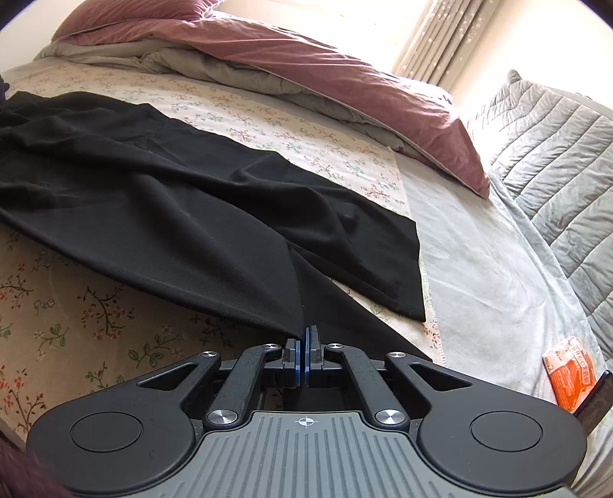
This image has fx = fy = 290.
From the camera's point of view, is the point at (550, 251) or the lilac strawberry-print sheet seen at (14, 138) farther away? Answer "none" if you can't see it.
none
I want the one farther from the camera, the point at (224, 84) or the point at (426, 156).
point at (426, 156)
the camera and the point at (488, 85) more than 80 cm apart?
Yep
